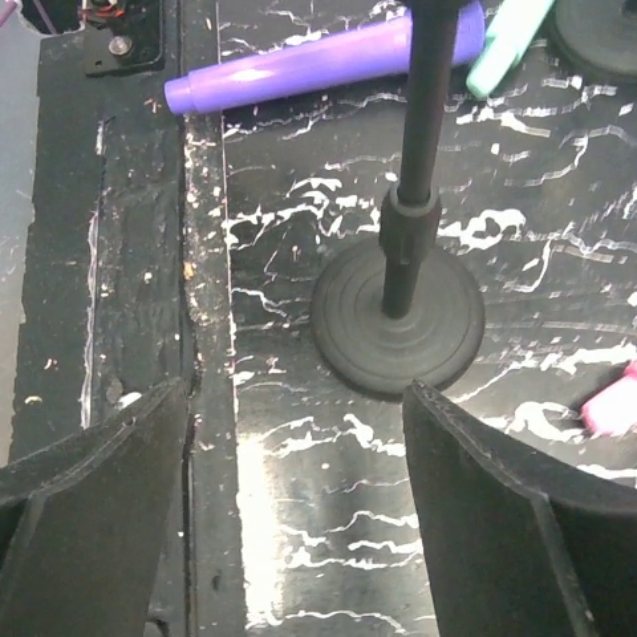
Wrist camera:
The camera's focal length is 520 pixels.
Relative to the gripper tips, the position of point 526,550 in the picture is lower.
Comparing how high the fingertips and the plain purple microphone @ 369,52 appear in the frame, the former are lower.
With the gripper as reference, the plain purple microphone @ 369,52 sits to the right.
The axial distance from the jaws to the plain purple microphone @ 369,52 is 30 cm.
